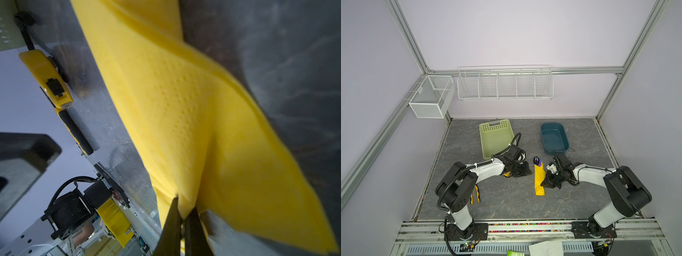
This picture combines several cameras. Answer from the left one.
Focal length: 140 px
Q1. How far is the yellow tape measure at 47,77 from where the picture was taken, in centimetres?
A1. It's roughly 17 cm from the lens.

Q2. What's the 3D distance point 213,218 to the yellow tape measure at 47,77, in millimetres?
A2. approx 213 mm

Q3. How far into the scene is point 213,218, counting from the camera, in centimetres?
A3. That's 10 cm.

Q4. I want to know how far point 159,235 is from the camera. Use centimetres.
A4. Depth: 32 cm.

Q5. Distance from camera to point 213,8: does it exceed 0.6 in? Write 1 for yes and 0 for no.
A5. 1

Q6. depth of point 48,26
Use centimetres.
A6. That's 14 cm.

